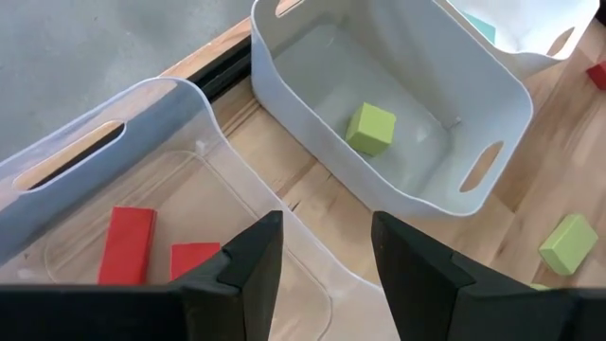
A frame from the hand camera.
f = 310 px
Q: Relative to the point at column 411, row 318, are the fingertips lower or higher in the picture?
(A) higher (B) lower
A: A
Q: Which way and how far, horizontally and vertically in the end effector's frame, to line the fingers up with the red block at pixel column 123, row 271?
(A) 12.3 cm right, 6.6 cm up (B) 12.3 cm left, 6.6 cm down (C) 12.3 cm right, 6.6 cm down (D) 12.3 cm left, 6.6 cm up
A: B
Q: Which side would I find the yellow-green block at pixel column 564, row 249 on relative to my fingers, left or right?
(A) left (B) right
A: B
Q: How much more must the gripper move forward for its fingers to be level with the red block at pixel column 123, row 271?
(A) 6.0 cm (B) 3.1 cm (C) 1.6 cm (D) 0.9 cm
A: A
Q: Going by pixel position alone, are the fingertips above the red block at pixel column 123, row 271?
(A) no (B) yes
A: B
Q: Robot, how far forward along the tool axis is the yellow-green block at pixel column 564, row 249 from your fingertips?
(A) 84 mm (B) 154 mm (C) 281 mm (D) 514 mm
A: B
